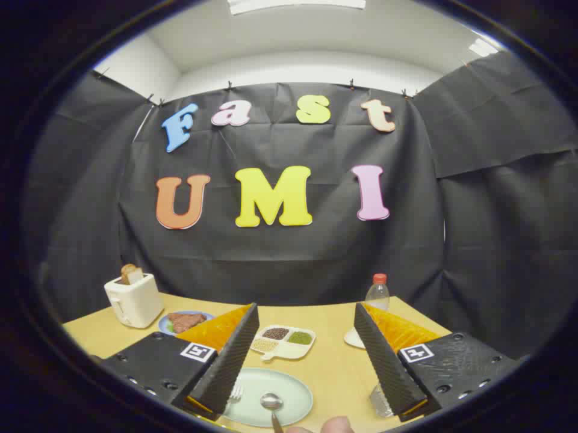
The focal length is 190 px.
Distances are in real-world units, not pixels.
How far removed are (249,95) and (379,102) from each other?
0.79 m

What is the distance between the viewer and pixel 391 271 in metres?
0.81

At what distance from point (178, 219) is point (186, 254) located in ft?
0.64

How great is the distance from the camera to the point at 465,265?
1.970 ft

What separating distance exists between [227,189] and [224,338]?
2.785 ft

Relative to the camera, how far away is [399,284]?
0.79m

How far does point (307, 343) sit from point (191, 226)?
2.446ft

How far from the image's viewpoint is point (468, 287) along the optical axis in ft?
1.78

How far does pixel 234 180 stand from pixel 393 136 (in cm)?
88.0

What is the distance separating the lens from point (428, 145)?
824 mm

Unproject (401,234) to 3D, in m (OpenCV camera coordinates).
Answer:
(0.538, 0.101, 0.822)

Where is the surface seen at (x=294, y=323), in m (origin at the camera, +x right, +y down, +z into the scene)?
(0.005, 0.393, 0.536)

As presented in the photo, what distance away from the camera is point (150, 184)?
0.87 m

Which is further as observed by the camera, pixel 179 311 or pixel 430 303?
pixel 430 303

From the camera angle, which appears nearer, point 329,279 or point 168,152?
point 329,279

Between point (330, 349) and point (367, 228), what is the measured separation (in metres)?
0.63

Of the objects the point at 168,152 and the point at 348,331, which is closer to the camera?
the point at 348,331

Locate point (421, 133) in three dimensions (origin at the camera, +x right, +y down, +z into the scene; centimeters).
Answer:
(75.7, -57.9, 83.9)

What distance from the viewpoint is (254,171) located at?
0.88 meters

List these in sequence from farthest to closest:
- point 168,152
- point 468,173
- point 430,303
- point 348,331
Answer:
point 168,152 > point 430,303 > point 468,173 > point 348,331

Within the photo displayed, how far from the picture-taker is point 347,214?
33.51 inches

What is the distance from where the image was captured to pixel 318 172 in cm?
88.1

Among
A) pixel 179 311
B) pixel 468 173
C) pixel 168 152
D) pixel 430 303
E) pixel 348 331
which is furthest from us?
pixel 168 152
